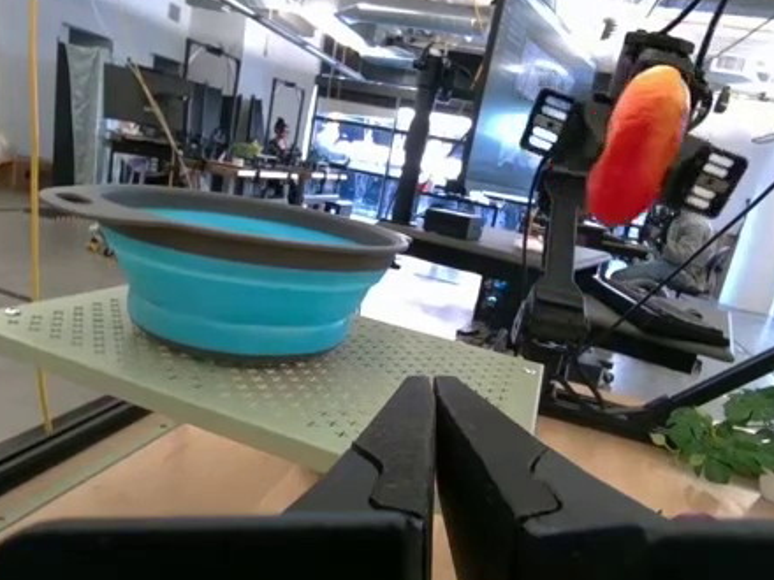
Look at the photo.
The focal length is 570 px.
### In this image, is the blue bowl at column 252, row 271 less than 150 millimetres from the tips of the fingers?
nope

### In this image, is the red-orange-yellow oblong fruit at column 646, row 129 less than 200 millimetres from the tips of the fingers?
nope

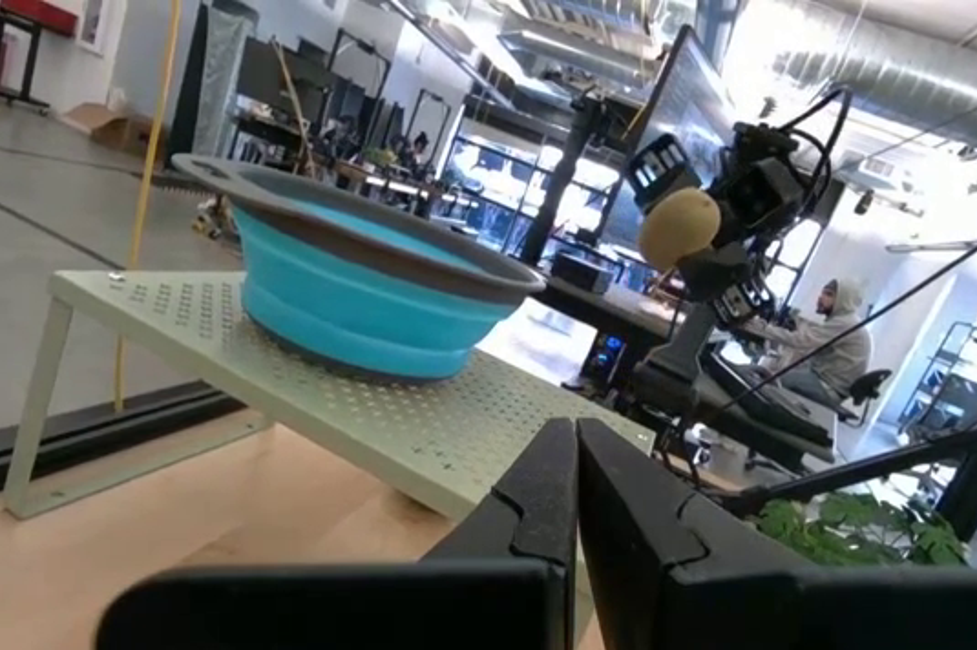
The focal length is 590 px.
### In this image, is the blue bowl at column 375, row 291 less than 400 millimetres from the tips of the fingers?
yep

